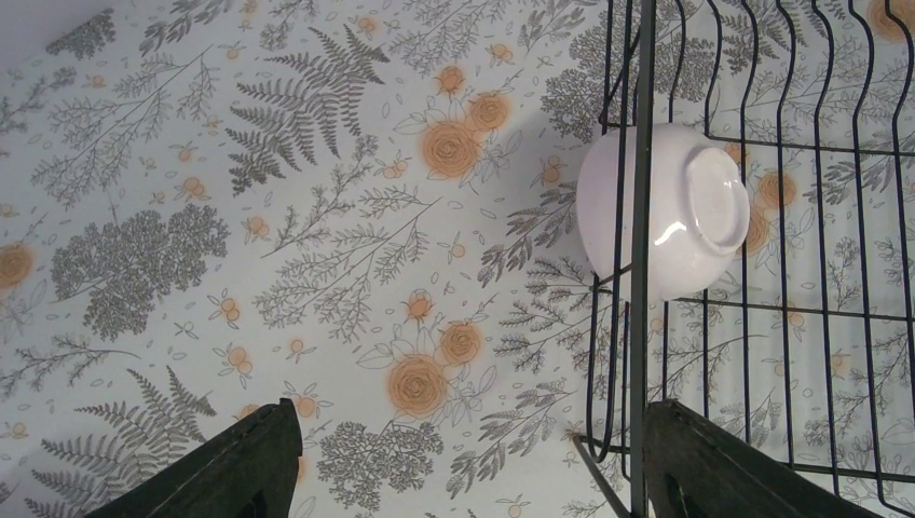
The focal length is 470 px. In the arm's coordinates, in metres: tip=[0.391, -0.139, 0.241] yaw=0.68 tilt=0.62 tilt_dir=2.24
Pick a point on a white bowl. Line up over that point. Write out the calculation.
White bowl: pixel (700, 200)
Spot straight below the gripper: (466, 369)
Error right in the picture ≈ 0.125 m
Error up in the picture ≈ 0.091 m
Picture right, in the arm's axes = (cos(yaw), sin(yaw)) = (cos(0.68), sin(0.68)) = (0.778, 0.629)
Picture up, in the arm's axes = (-sin(yaw), cos(yaw)) = (-0.629, 0.778)
Move = error right × picture right + error up × picture up = 0.125 × (0.778, 0.629) + 0.091 × (-0.629, 0.778) = (0.040, 0.149) m
Goal = tip + move = (0.391, -0.139) + (0.040, 0.149) = (0.431, 0.010) m
Length of the move = √(0.040² + 0.149²) = 0.154 m
Already lined up (within 0.02 m)? 0.154 ≥ 0.02, so no
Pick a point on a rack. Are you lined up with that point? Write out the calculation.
Rack: pixel (776, 35)
Spot straight below the gripper: (466, 369)
Error right in the picture ≈ 0.246 m
Error up in the picture ≈ 0.253 m
Picture right, in the arm's axes = (cos(yaw), sin(yaw)) = (cos(0.68), sin(0.68)) = (0.778, 0.629)
Picture up, in the arm's axes = (-sin(yaw), cos(yaw)) = (-0.629, 0.778)
Move = error right × picture right + error up × picture up = 0.246 × (0.778, 0.629) + 0.253 × (-0.629, 0.778) = (0.032, 0.352) m
Goal = tip + move = (0.391, -0.139) + (0.032, 0.352) = (0.423, 0.213) m
Length of the move = √(0.032² + 0.352²) = 0.353 m
Lined up (within 0.02 m)? 0.353 ≥ 0.02, so no
